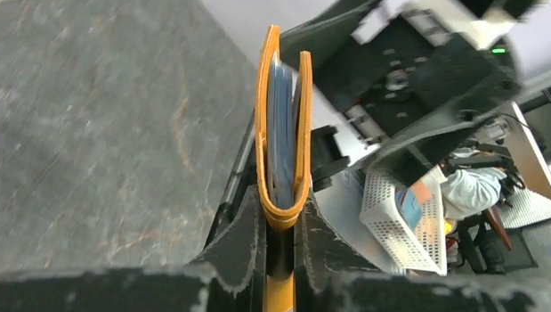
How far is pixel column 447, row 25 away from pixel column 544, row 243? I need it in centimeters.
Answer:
471.2 cm
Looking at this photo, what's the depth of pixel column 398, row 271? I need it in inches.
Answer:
37.1 in
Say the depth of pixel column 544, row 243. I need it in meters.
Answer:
3.982 m
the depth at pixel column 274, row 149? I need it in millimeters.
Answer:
113 mm
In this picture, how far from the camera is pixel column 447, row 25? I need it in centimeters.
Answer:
26.9 cm
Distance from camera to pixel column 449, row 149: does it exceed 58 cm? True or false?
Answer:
False
